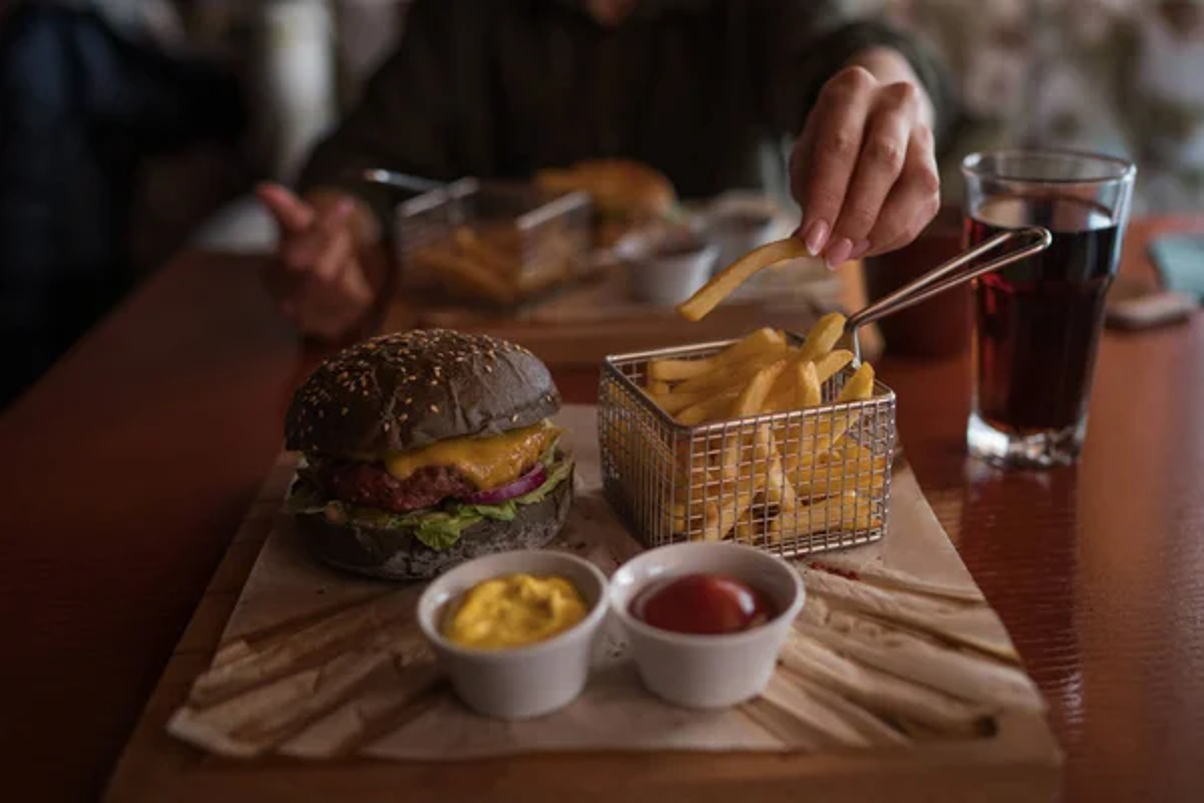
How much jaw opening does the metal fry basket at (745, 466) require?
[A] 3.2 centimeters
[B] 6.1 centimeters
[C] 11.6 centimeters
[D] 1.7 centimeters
C
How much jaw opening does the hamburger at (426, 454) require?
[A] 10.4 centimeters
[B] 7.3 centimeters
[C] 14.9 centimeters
A
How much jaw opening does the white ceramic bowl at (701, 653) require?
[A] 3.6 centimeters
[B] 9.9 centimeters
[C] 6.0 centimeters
C
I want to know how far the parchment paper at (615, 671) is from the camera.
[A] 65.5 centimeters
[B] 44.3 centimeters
A
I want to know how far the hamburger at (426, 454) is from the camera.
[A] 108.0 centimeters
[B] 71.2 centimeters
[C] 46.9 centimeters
B
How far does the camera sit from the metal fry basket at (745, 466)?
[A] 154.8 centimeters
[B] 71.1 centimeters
B
